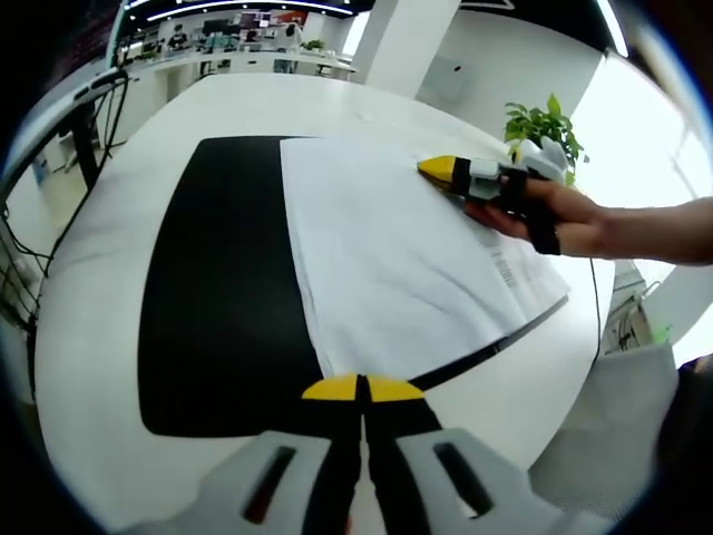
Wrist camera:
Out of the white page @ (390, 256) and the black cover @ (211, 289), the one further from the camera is the white page.
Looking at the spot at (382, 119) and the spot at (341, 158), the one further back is the spot at (382, 119).
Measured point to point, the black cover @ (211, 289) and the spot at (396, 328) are 12.1 centimeters apart.
